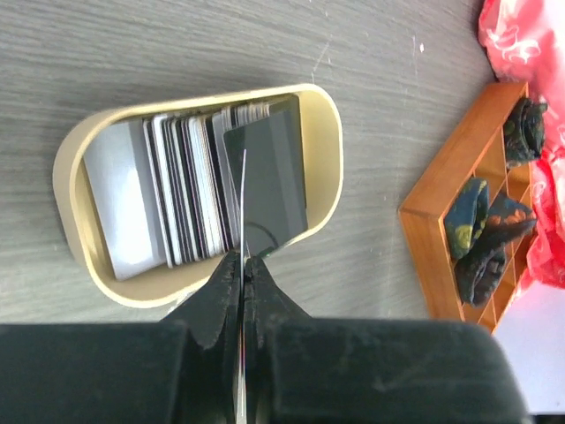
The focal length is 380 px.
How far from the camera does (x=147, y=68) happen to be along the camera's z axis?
212 mm

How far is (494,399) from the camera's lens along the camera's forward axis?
0.032 metres

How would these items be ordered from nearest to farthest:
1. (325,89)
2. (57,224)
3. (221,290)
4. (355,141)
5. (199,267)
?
(221,290)
(57,224)
(199,267)
(325,89)
(355,141)

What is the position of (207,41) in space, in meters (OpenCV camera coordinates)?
(-0.047, -0.107, 0.236)

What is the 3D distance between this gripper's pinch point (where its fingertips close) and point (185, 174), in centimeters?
8.5

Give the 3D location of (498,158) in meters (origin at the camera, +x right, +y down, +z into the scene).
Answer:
(0.275, -0.068, 0.514)

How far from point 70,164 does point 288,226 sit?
0.444 ft

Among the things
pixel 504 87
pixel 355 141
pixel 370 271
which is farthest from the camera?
pixel 504 87

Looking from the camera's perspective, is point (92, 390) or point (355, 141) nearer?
point (92, 390)

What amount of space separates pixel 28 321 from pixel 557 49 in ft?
1.978

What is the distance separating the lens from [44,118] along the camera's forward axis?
0.590 ft

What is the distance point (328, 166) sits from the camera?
0.289 m

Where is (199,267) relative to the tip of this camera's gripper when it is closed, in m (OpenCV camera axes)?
(-0.034, 0.014, 0.078)

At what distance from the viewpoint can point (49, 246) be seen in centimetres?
19.2

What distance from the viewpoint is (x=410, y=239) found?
18.43 inches

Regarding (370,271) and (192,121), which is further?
(370,271)

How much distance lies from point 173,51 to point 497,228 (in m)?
0.414

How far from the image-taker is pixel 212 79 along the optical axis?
0.244 meters

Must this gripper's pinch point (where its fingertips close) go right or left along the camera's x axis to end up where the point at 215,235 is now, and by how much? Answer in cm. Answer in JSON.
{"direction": "left", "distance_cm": 2.5}

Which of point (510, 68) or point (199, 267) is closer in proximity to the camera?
point (199, 267)

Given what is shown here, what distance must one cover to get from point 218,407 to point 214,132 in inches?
6.79

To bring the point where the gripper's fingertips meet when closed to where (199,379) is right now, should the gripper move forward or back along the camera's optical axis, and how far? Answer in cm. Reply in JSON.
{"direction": "back", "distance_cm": 9.9}

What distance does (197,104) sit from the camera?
19.1cm

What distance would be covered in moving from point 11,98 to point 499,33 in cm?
52.8

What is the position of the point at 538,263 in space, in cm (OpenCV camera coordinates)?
(43.5, 8.9, 69.0)

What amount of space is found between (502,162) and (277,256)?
36.5 cm

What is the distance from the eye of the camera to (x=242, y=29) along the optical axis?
25.3 cm
